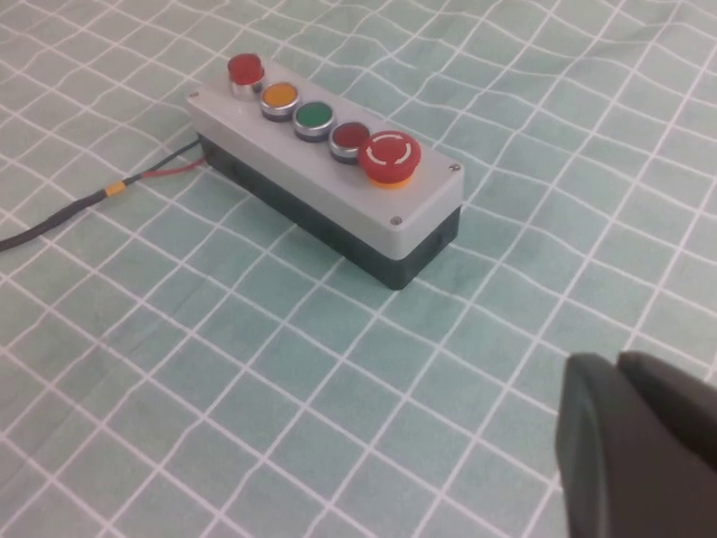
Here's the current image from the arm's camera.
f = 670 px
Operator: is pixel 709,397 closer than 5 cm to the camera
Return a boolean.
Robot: False
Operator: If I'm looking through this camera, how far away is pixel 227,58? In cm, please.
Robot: 62.5 cm
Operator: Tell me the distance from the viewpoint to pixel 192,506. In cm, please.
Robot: 38.1 cm
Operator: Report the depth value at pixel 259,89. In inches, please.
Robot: 18.9 in
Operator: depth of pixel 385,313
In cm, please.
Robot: 44.9 cm
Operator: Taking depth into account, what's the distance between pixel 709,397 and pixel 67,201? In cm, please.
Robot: 51.2 cm
